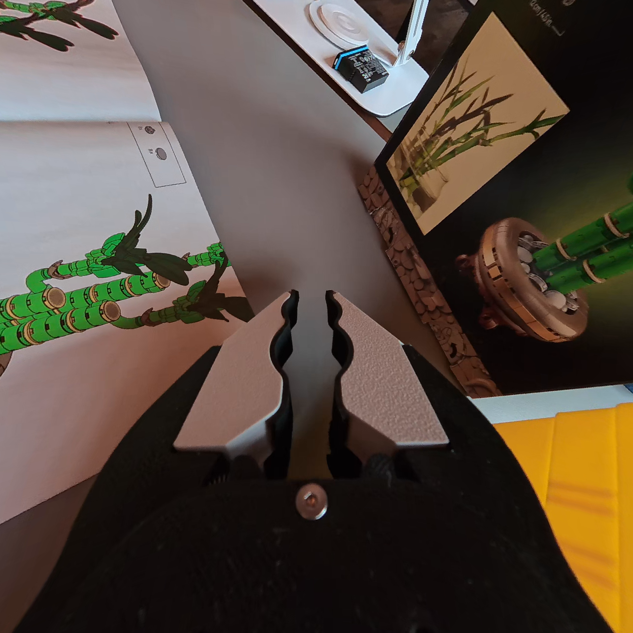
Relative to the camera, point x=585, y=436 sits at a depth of 12.5 cm.
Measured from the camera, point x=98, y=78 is 17.1 cm away.
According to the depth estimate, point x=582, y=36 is 10.4 cm from the camera.
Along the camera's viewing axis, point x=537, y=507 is 5.3 cm out.
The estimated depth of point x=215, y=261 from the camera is 16.2 cm.
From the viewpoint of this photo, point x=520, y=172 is 13.0 cm away.
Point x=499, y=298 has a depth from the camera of 15.4 cm.
